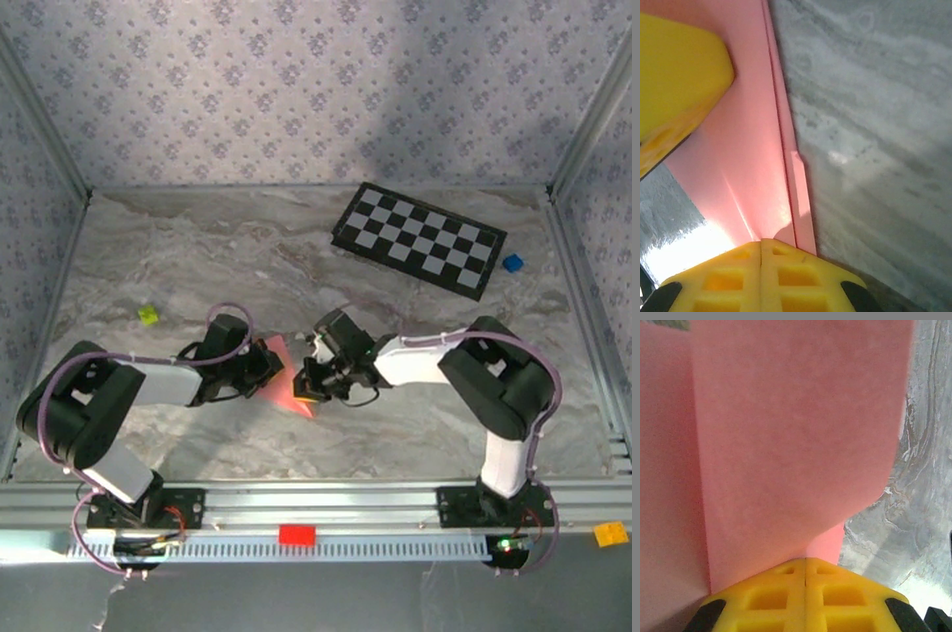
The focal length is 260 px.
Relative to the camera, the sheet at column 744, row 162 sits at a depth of 0.09 metres.
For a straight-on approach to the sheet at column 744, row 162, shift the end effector 0.01 metres left and 0.03 metres up.
